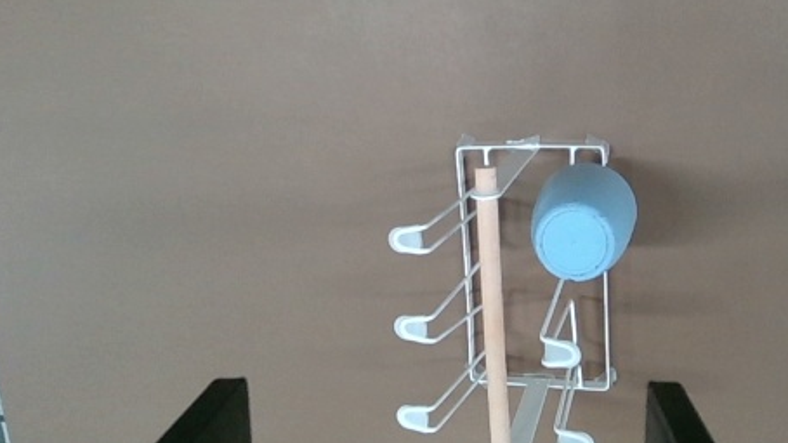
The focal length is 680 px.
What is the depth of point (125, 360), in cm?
75.4
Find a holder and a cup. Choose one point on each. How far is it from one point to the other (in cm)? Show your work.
Holder: at (492, 334), depth ≈ 44.9 cm
Cup: at (584, 223), depth ≈ 43.4 cm
Gap across the image ≈ 9.6 cm
Depth gap = 44.9 − 43.4 = 1.5 cm
Distance = √(gap across the image² + depth gap²) = √(9.6² + 1.5²) = 9.7 cm
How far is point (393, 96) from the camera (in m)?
0.619
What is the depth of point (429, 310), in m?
0.655
